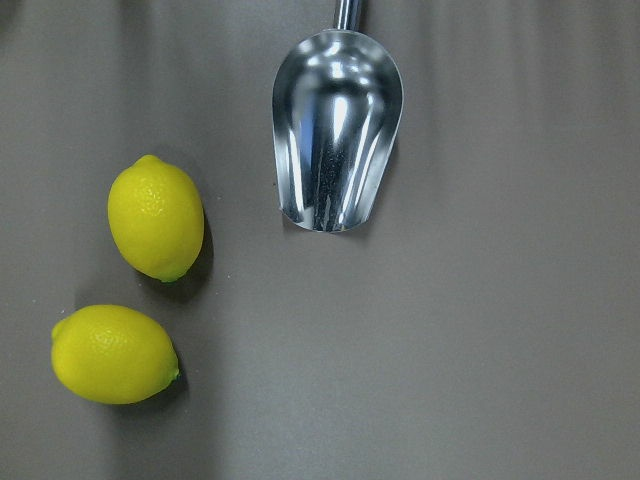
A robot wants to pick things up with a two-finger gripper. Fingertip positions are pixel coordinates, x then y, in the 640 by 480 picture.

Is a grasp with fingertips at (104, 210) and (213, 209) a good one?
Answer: Yes

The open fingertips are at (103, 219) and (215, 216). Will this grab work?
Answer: Yes

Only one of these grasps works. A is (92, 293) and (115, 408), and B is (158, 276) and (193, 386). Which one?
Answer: A

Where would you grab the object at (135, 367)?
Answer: [[88, 299], [150, 402]]

